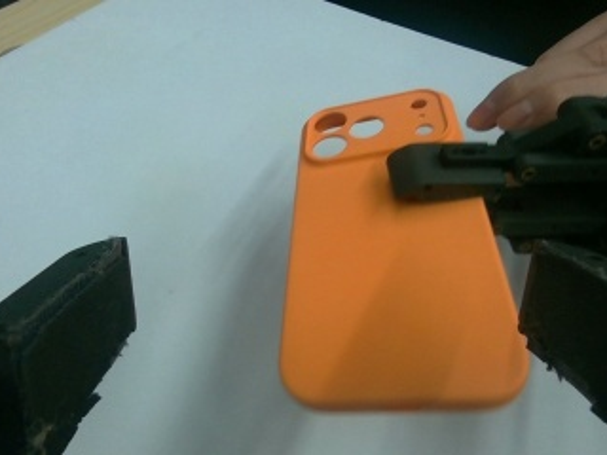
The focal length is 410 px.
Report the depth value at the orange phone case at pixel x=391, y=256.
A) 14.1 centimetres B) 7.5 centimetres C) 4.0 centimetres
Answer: A)
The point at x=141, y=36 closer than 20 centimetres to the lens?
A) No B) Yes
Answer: A)
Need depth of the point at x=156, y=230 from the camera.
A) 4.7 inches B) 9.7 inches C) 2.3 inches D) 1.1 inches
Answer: B)
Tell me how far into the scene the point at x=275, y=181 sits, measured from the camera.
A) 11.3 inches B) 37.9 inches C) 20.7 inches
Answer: A)
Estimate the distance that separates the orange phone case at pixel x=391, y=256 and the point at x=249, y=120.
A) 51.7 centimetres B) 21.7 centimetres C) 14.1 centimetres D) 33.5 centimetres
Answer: B)
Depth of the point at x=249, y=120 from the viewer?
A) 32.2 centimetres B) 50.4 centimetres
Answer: A)
